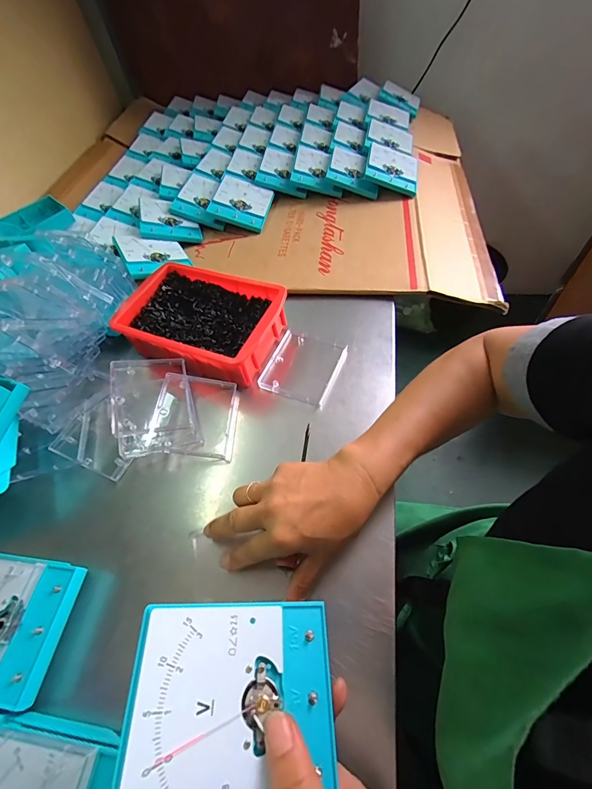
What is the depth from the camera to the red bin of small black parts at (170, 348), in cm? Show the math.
Opposite edges: (123, 302), (278, 342)
Real size across the line of sight ≈ 21.0 cm
Size in pixels = √((278 - 123)² + (342 - 302)²) = 160 px
Focal length ≈ 340 px
Depth = focal length × real size / size in pixels = 340 × 21.0 / 160 = 44.6 cm
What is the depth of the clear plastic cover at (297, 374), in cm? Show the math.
Opposite edges: (270, 357), (335, 380)
Real size across the line of sight ≈ 8.9 cm
Size in pixels = √((335 - 270)² + (380 - 357)²) = 69 px
Depth = focal length × real size / size in pixels = 340 × 8.9 / 69 = 43.9 cm
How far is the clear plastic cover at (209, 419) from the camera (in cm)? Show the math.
Opposite edges: (212, 379), (199, 457)
Real size across the line of sight ≈ 9.4 cm
Size in pixels = √((212 - 199)² + (457 - 379)²) = 79 px
Depth = focal length × real size / size in pixels = 340 × 9.4 / 79 = 40.5 cm
